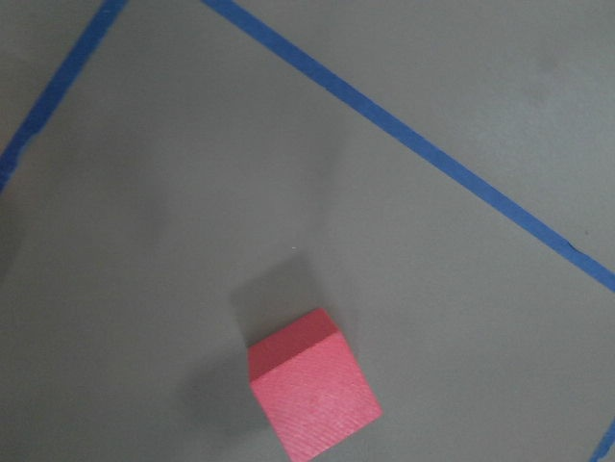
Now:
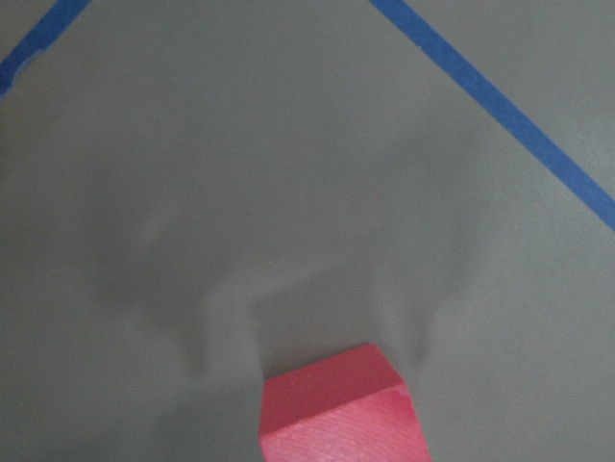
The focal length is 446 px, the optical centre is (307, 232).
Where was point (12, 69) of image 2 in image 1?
[15, 151]
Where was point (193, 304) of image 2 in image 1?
[186, 303]
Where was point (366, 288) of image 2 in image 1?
[310, 269]
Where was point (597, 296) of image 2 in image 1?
[474, 247]
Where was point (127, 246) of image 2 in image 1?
[129, 269]
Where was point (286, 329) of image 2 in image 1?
[258, 308]
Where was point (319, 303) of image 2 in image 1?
[278, 286]
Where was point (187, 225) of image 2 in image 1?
[172, 246]
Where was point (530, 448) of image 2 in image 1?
[443, 360]
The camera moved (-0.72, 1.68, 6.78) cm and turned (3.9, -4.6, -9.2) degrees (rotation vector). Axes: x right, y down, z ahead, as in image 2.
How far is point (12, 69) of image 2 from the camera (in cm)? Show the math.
Same point in image 1: (15, 151)
Lens distortion: small
With the camera's turn undone = (15, 151) rotated by (-3.9, 4.6, 9.2) degrees = (80, 145)
Parallax in y = 145 - 69 = 76 px
Pixels from centre = 145 - 232 = -87 px
Depth = (focal length · move down - pixels from centre · move ahead) / parallax = (446 · 1.68 - (-87) · 6.78) / 76 = (749.28 - (-589.86)) / 76 = 1339.14 / 76 = 17.6 cm
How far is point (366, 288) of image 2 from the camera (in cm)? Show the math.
Same point in image 1: (310, 269)
Lens distortion: small
With the camera's turn undone = (310, 269) rotated by (-3.9, 4.6, 9.2) degrees = (337, 303)
Parallax in x = 337 - 366 = -29 px
Pixels from centre = 337 - 307 = 30 px
Depth = (focal length · move right - pixels from centre · move ahead) / parallax = (446 · (-0.72) - 30 · 6.78) / (-29) = (-321.12 - 203.4) / (-29) = -524.52 / (-29) = 18.1 cm
